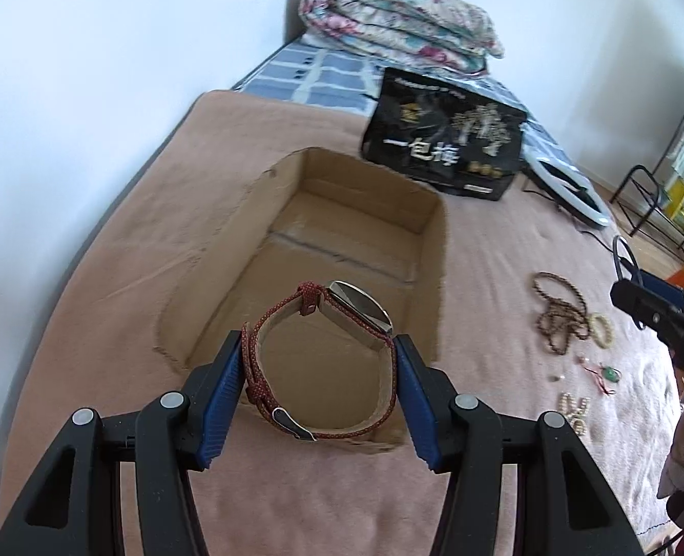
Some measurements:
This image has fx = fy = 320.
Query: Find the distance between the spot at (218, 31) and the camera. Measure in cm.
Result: The spot at (218, 31) sits about 41.1 cm away.
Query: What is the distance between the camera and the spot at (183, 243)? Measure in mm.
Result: Estimated at 285 mm.
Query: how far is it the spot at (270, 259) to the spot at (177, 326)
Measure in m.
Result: It's about 0.122 m.
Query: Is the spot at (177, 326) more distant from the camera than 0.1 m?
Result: Yep.
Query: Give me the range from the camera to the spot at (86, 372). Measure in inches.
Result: Around 7.4 in.
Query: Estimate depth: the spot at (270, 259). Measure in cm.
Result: Its depth is about 29.4 cm.
